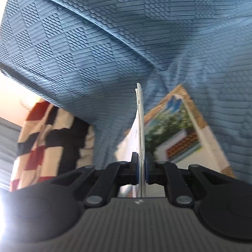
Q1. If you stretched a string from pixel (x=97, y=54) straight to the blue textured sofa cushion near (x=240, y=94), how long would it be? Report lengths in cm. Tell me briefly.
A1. The distance of pixel (x=97, y=54) from the blue textured sofa cushion near (x=240, y=94) is about 35.5 centimetres.

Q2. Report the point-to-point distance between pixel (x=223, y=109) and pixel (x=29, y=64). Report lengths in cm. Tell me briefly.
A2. The estimated distance from pixel (x=29, y=64) to pixel (x=223, y=109) is 55.6 centimetres.

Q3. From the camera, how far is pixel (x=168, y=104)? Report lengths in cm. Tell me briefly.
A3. In camera coordinates, pixel (x=168, y=104) has a depth of 31.3 centimetres.

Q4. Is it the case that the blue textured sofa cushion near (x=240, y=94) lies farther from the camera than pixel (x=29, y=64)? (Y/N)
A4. N.

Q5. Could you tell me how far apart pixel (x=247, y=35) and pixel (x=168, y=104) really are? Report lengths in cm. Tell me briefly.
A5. Pixel (x=168, y=104) lies at a distance from pixel (x=247, y=35) of about 23.1 centimetres.

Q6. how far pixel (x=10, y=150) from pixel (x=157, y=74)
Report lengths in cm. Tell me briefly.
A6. The estimated distance from pixel (x=157, y=74) to pixel (x=10, y=150) is 345.6 centimetres.

